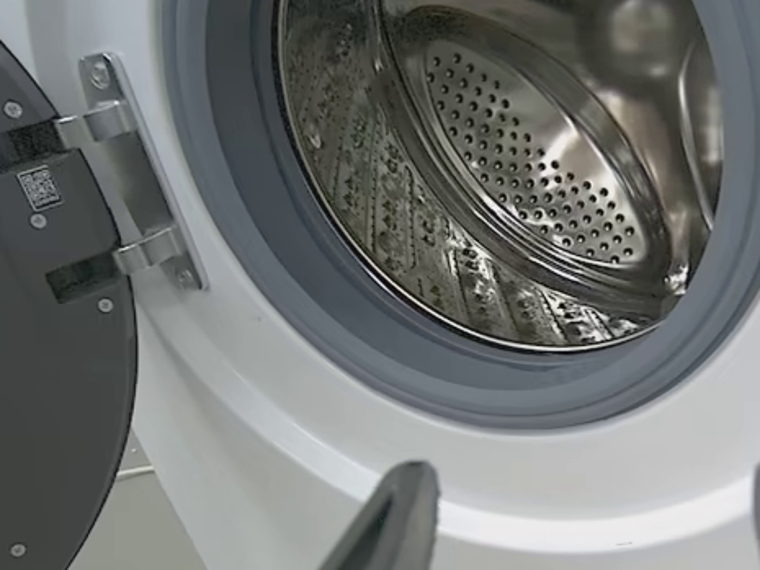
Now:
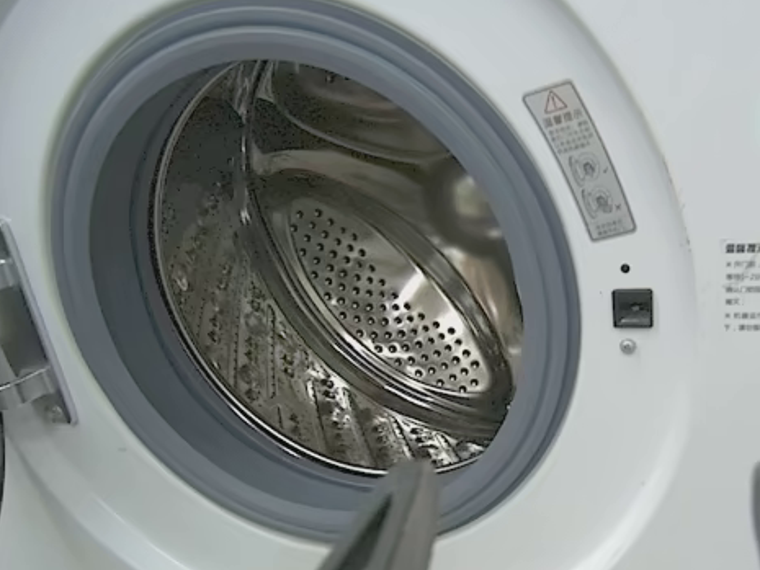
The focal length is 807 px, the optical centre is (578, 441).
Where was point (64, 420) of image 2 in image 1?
[195, 285]
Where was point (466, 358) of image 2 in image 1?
[620, 224]
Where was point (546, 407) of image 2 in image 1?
[747, 262]
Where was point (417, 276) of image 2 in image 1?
[567, 130]
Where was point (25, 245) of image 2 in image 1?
[139, 83]
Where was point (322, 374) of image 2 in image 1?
[464, 244]
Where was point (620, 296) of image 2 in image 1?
out of view
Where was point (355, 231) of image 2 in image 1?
[498, 78]
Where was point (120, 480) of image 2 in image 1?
[256, 354]
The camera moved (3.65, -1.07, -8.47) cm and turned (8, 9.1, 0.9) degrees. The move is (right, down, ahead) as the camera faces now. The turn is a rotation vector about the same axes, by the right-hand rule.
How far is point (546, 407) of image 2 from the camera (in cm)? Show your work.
Same point in image 1: (747, 262)
Lens distortion: small
With the camera's turn undone = (747, 262) rotated by (-8, -9.1, -0.9) degrees = (612, 378)
Disparity in x = 612 - 546 = 66 px
Pixels from centre = 612 - 578 = 34 px
Depth = (focal length * move right - pixels from centre * move ahead) / disparity = (807 * 3.65 - 34 * (-8.47)) / 66 = (2945.55 - (-287.98)) / 66 = 3233.53 / 66 = 49.0 cm
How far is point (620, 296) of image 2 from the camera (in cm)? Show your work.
Same point in image 1: out of view, so can't triangulate
Depth: about 44.7 cm
